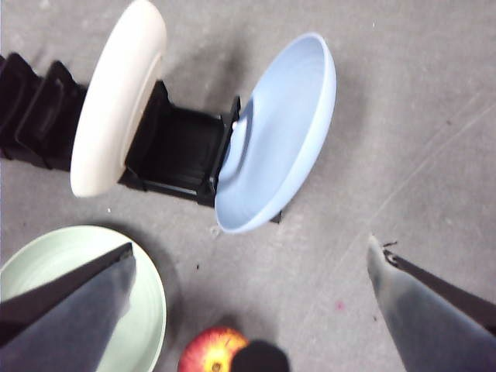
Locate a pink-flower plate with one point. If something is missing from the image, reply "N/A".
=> N/A
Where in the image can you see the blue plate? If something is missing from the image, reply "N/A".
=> (282, 132)
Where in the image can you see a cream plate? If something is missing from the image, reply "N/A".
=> (116, 97)
